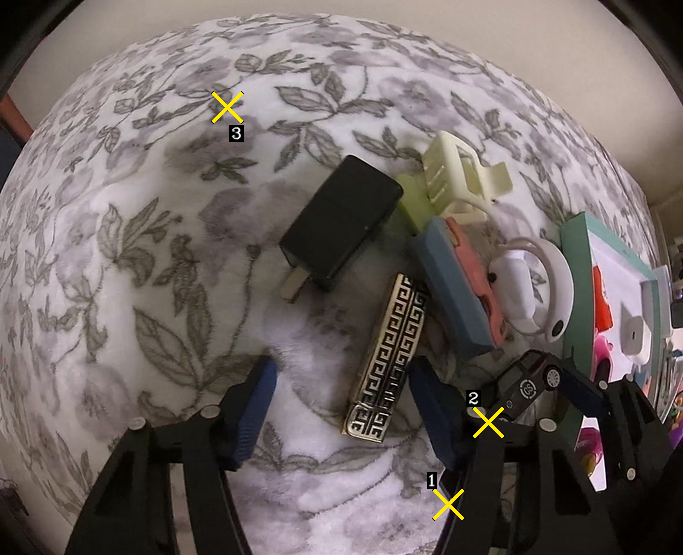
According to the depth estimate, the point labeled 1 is 11.2 cm from the camera.
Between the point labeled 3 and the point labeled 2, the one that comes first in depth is the point labeled 2.
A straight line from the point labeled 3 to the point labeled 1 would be 31.5 cm long.
